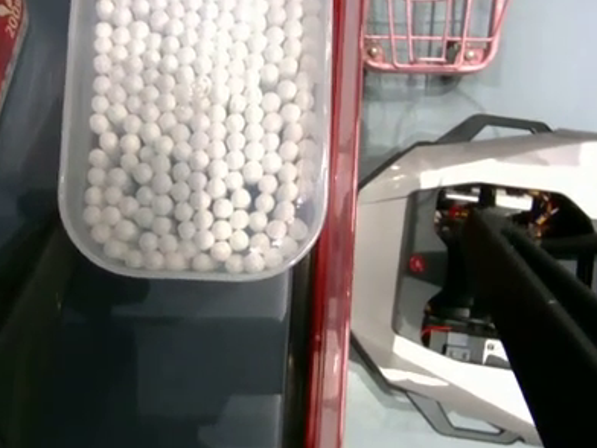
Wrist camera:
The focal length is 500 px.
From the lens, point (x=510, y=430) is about 35.1 inches away.
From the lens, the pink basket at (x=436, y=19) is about 42.7 inches away.
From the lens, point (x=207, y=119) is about 4.4 inches away.
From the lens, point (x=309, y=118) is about 4.5 inches away.
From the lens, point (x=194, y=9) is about 4.4 inches away.
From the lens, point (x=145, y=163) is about 4.2 inches away.
